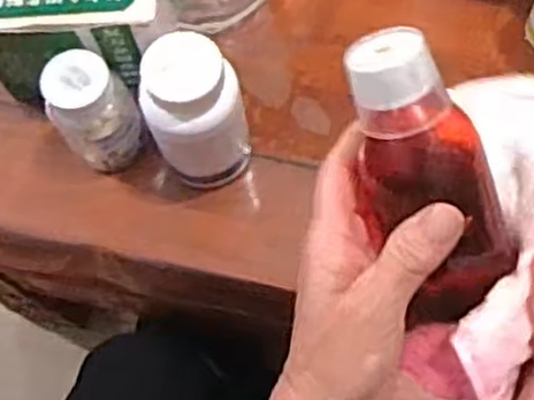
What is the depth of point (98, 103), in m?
0.55
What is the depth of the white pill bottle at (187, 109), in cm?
56.6
